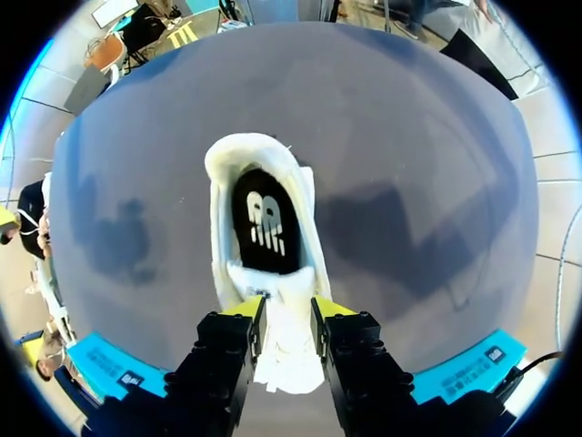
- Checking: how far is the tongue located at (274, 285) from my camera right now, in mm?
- Roughly 119 mm.
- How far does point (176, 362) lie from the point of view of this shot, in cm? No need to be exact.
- Roughly 24 cm.
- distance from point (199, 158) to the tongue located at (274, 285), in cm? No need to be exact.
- Roughly 19 cm.
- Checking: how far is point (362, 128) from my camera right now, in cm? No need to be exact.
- Roughly 20 cm.
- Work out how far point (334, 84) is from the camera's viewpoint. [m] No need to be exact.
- Roughly 0.20 m.
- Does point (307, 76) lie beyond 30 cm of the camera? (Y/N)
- N.
